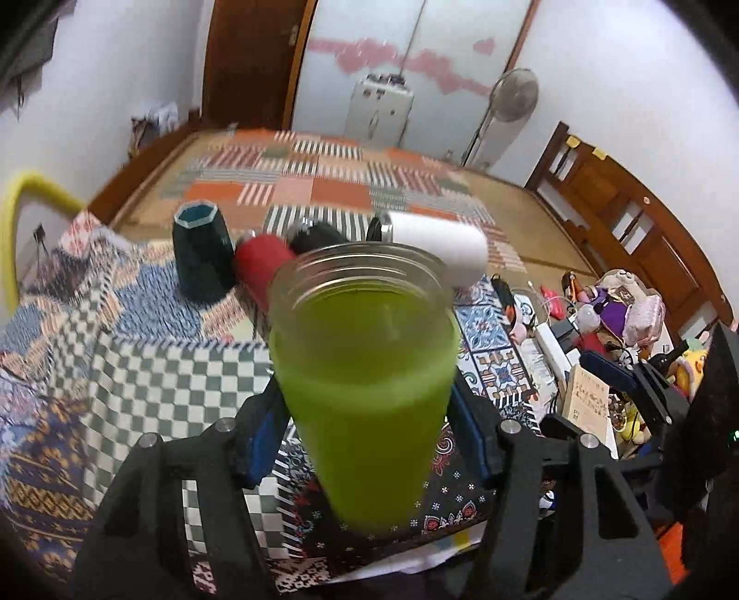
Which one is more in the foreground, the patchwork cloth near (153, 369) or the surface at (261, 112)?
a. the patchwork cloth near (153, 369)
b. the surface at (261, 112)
a.
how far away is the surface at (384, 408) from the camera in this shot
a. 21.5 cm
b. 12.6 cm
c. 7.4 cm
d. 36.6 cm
c.
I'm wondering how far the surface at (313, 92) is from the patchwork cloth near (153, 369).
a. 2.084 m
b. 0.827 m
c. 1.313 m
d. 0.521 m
a.
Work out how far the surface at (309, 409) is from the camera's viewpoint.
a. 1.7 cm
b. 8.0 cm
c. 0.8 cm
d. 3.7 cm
b.
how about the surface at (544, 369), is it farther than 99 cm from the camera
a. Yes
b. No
b.
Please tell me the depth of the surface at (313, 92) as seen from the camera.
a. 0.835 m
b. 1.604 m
b.
